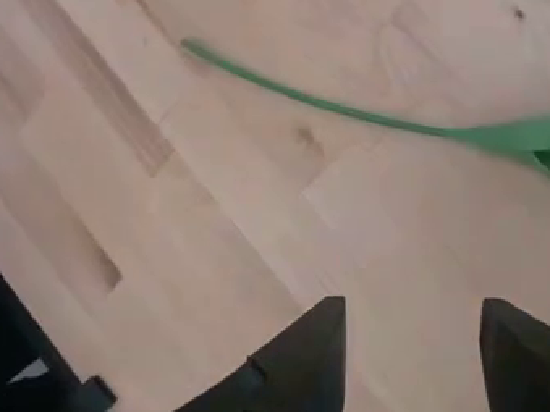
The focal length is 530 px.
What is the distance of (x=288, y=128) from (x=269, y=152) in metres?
0.02

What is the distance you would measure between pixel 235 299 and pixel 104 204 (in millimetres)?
116

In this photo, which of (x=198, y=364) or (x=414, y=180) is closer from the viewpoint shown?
(x=414, y=180)

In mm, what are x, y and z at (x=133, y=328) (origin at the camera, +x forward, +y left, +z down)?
(384, 97, 86)

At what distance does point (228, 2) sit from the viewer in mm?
322

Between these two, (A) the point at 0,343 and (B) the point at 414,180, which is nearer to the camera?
(B) the point at 414,180

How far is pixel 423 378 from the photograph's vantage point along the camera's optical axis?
29.0 centimetres

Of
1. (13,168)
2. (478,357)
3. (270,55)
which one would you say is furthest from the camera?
(13,168)

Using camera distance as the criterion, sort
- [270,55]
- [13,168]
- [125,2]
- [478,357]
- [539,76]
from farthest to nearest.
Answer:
[13,168] → [125,2] → [270,55] → [478,357] → [539,76]

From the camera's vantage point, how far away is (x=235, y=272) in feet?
1.12

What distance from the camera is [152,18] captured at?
34.8 centimetres

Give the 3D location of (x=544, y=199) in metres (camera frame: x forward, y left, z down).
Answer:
(0.250, -0.138, -0.004)

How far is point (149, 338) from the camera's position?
37.9 cm

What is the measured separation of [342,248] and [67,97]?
21.9 cm

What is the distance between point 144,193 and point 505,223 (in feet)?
0.76

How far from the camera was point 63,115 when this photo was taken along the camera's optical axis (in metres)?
0.39

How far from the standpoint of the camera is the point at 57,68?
0.39 meters

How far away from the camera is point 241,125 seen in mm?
327

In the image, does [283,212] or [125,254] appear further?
[125,254]

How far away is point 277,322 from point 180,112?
14.6cm

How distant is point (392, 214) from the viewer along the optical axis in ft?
0.95

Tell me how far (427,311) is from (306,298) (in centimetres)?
7.5

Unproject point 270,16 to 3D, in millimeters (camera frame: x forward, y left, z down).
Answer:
(310, 1, -109)
